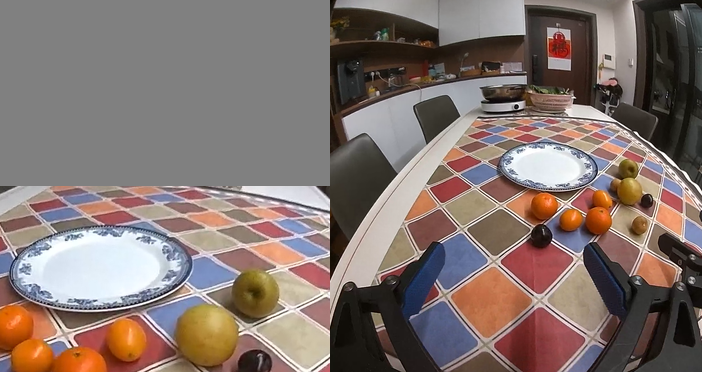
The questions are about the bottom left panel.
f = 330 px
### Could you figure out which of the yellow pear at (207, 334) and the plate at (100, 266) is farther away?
the plate

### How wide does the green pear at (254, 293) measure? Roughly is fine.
Looks like 5 cm.

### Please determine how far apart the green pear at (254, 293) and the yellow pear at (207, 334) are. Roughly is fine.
About 9 cm.

